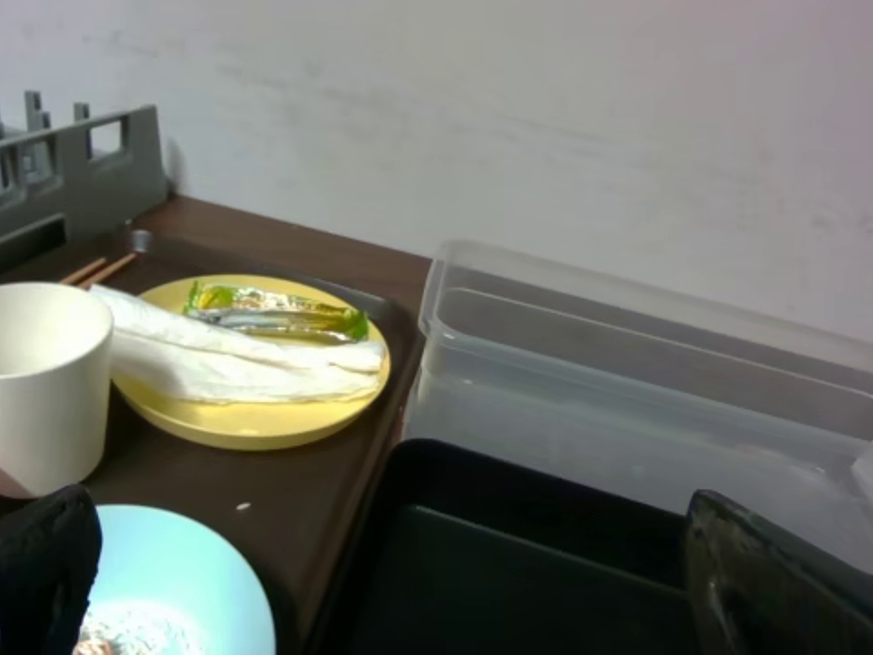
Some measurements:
right or left: where does the light blue bowl at column 175, row 566 have to go to get to the cup?
Left.
Relative to the cup, is the dark brown serving tray at column 301, row 484 on the left or the right in the image?
Right.
fingertips past the light blue bowl at column 175, row 566 after moving the gripper 21 cm forward? (Y/N)
Y.
with the light blue bowl at column 175, row 566 as reference, is the cup up or down in the image
Up.
Ignoring left and right, is the cup up or down from the dark brown serving tray at column 301, row 484 in the picture?
Up.
